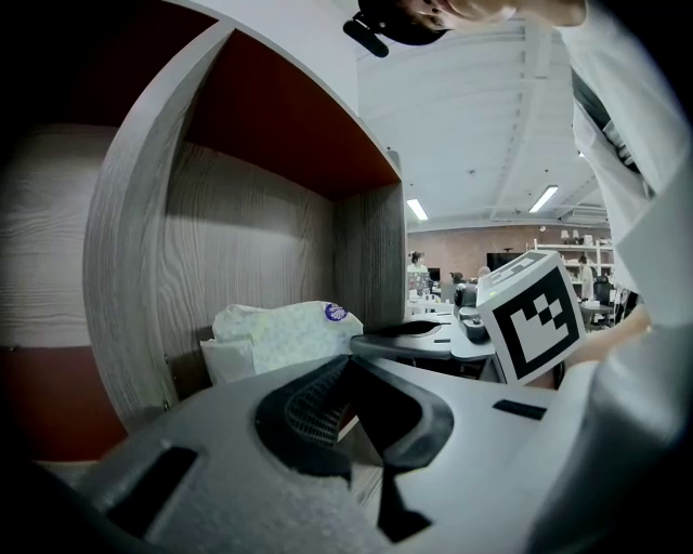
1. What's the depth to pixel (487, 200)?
Approximately 278.5 cm
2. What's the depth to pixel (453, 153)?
Approximately 175.3 cm
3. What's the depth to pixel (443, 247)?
Approximately 384.1 cm
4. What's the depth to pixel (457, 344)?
Approximately 10.1 cm
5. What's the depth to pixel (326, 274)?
Approximately 27.5 cm
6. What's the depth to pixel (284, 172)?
Approximately 19.1 cm
